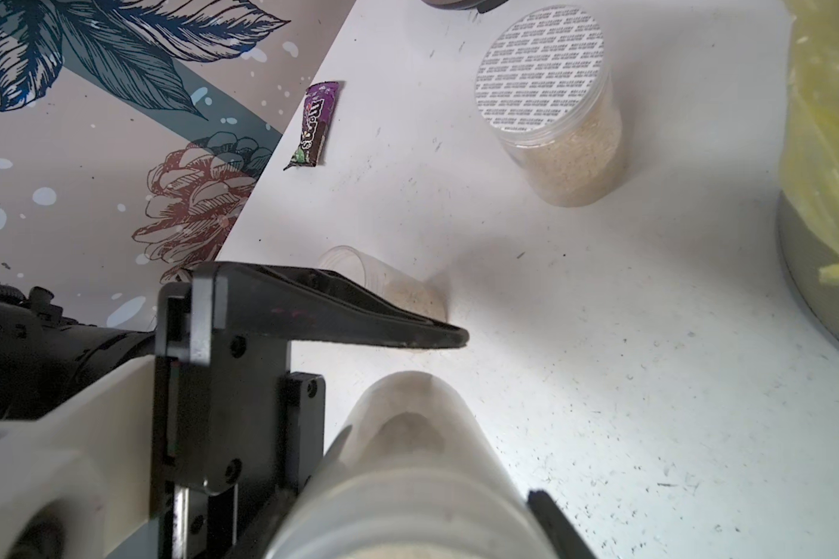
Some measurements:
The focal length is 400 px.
The width of the wider jar @ (546, 101) is 7.9 cm.
